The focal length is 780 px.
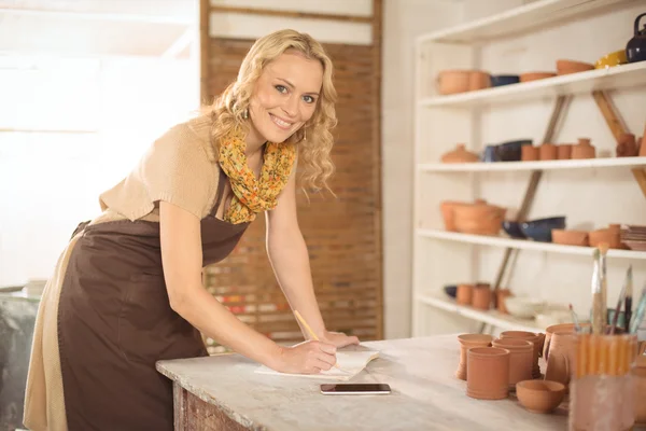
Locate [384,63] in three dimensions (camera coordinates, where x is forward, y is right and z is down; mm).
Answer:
(5141, 406, -998)

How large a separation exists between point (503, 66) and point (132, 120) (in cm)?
332

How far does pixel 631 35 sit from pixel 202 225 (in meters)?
2.63

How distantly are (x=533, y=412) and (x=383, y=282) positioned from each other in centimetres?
365

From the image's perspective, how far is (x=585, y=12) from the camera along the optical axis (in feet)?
13.2

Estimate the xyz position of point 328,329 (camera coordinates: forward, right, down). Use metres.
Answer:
(4.95, 0.04, 0.72)

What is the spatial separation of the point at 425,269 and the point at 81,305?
302cm

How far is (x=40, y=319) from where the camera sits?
2160 mm

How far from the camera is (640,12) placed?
3.70 m

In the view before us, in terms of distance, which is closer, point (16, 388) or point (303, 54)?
point (303, 54)

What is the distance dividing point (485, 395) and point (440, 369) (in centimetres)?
29

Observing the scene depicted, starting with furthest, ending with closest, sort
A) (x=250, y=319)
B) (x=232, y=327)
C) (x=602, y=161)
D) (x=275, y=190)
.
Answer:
(x=250, y=319) → (x=602, y=161) → (x=275, y=190) → (x=232, y=327)

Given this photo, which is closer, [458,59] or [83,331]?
[83,331]

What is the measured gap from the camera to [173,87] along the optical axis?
6883 millimetres

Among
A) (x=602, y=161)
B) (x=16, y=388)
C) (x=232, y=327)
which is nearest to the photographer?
(x=232, y=327)

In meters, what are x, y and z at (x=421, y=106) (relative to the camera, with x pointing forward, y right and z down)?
(4.74, 0.59, -0.66)

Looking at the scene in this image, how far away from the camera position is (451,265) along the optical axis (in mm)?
4895

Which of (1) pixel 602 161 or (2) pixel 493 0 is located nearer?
(1) pixel 602 161

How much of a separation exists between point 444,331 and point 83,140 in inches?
128

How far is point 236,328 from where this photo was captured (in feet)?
6.16

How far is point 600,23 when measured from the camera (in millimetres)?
3971

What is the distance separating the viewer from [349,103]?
4.96 metres

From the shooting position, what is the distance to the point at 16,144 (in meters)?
5.75
